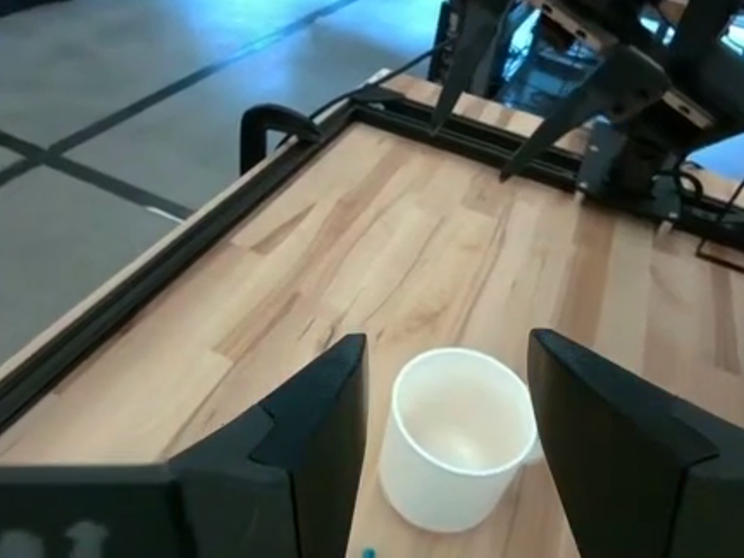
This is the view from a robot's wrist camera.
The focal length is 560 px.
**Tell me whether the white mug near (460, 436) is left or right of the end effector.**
From what I can see, right.

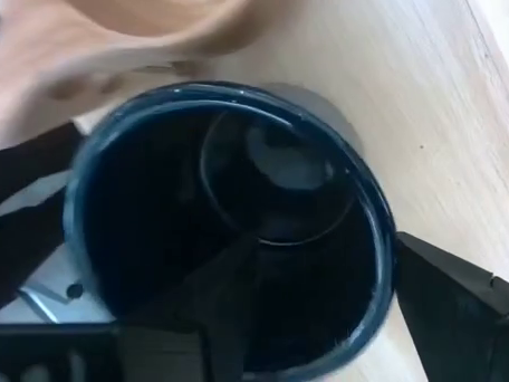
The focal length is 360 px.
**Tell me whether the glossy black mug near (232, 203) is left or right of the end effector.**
From what I can see, left.

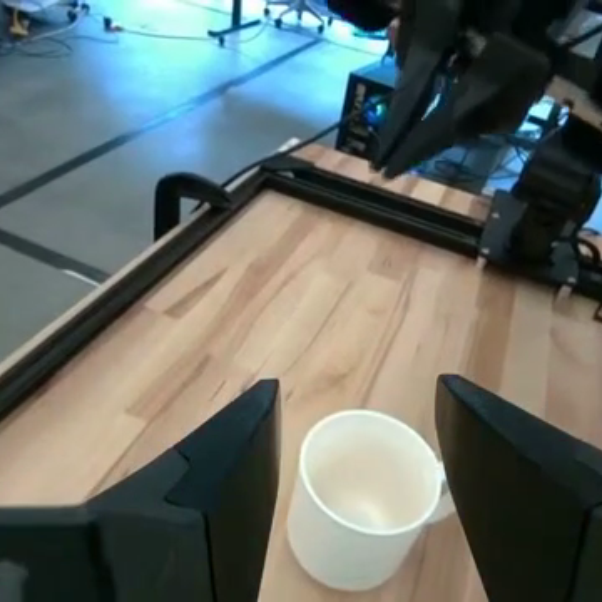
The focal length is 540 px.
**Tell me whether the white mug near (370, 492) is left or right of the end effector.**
From what I can see, right.

